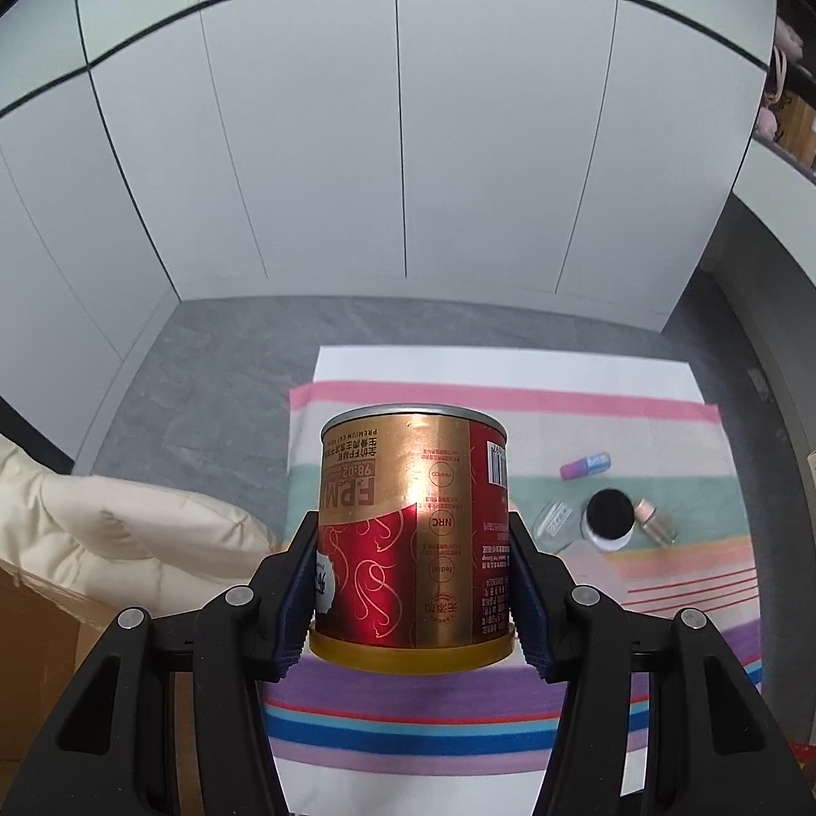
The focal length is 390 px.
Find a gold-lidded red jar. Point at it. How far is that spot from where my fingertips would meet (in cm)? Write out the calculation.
Where the fingertips would meet: pixel (408, 525), depth ≈ 13.1 cm
Gold-lidded red jar: pixel (413, 516), depth ≈ 8.4 cm
Forward = object depth - fingertip depth = 8.4 - 13.1 = -4.7 cm
Right of the fingertips ≈ 0.1 cm
Down from the fingertips ≈ -1.4 cm
Straight-line distance = √(forward² + right² + down²) = √((-4.7)² + 0.1² + (-1.4)²) = 4.9 cm
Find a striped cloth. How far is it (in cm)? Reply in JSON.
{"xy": [486, 720], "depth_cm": 26.4}
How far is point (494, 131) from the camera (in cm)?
69.8
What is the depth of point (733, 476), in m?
0.376
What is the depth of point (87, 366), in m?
0.853
